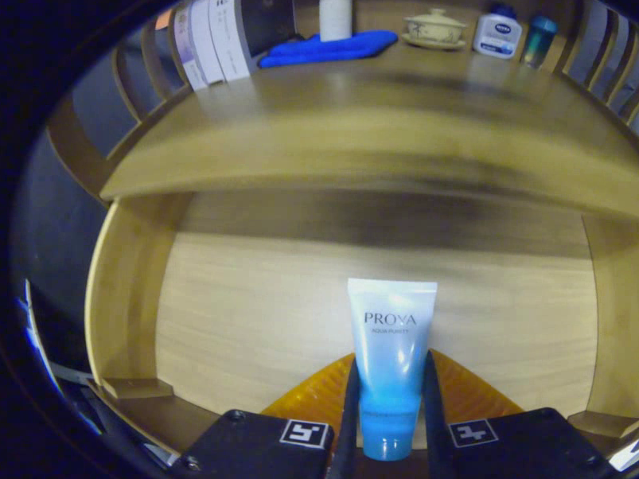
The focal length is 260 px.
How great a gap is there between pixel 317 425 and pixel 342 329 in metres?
0.14

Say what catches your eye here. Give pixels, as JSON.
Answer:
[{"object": "open drawer", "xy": [619, 316]}, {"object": "tube", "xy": [390, 363]}, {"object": "countertop", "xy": [389, 123]}, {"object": "blue cloth", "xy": [329, 48]}]

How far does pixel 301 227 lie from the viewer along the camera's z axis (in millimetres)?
251

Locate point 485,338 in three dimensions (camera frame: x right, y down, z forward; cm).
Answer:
(12.7, 9.2, 15.8)

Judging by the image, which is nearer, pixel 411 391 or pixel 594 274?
pixel 411 391

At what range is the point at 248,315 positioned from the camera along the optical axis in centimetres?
22.2

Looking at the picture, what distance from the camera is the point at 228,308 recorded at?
0.23m

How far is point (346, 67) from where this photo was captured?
0.650ft

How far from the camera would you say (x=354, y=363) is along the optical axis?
0.13 meters

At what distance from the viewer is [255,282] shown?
0.775 feet

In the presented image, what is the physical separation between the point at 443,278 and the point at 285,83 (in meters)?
0.25

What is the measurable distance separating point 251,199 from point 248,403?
0.775 ft

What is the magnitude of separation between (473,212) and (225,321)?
27.2 centimetres

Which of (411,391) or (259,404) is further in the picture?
(259,404)

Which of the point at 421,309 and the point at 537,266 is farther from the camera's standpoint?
the point at 537,266

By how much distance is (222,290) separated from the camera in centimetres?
23.9

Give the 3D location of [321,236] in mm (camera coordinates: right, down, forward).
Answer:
(1, -3, 242)

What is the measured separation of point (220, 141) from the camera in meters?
0.17
